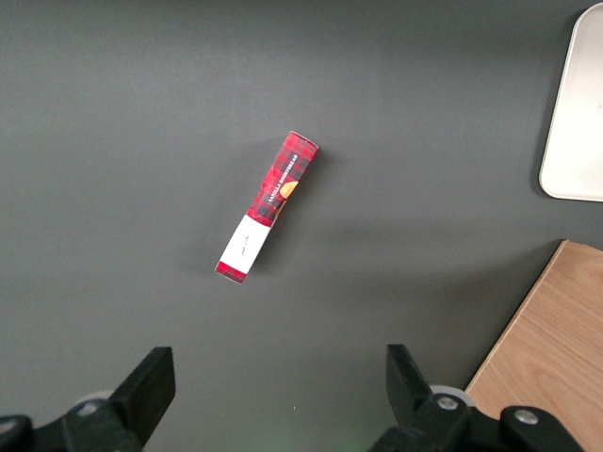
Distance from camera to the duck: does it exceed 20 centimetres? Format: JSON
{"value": null}
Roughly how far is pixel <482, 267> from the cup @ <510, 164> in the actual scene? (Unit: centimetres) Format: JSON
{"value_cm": null}
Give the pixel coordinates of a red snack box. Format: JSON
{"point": [268, 206]}
